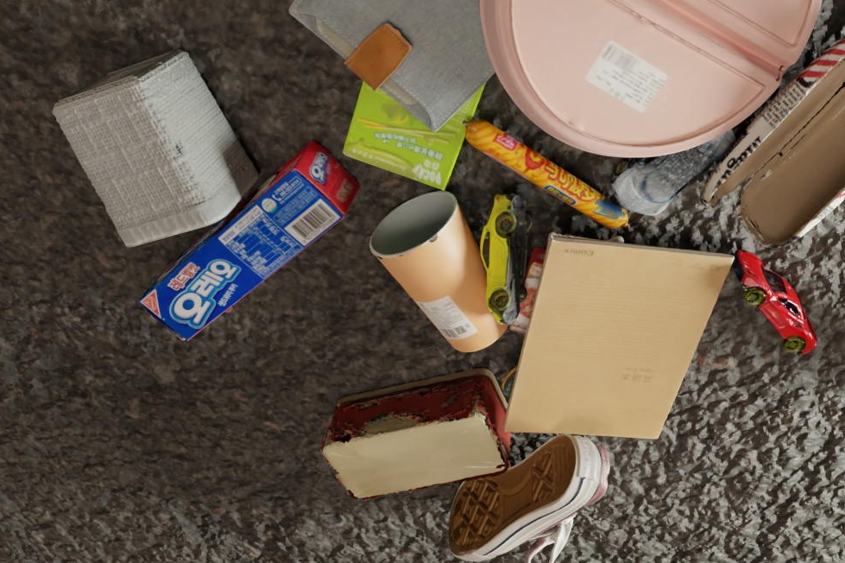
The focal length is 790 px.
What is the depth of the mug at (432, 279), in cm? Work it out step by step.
Edges: (404, 201), (474, 352)
Physical size ~ 13.6 cm
Size in pixels = sqrt((474 - 404)**2 + (352 - 201)**2) = 166 px
Depth = focal length * physical size / size in pixels = 790 * 13.6 / 166 = 64.7 cm
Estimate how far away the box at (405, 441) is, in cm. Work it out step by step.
Edges: (322, 453), (505, 416)
Physical size ~ 17.7 cm
Size in pixels = sqrt((505 - 322)**2 + (453 - 416)**2) = 187 px
Depth = focal length * physical size / size in pixels = 790 * 17.7 / 187 = 74.8 cm
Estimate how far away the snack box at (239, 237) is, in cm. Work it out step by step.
Edges: (161, 323), (342, 164)
Physical size ~ 20.0 cm
Size in pixels = sqrt((342 - 161)**2 + (323 - 164)**2) = 241 px
Depth = focal length * physical size / size in pixels = 790 * 20.0 / 241 = 65.6 cm
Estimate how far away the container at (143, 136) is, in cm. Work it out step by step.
Edges: (115, 71), (201, 228)
Physical size ~ 13.5 cm
Size in pixels = sqrt((201 - 115)**2 + (228 - 71)**2) = 179 px
Depth = focal length * physical size / size in pixels = 790 * 13.5 / 179 = 59.6 cm
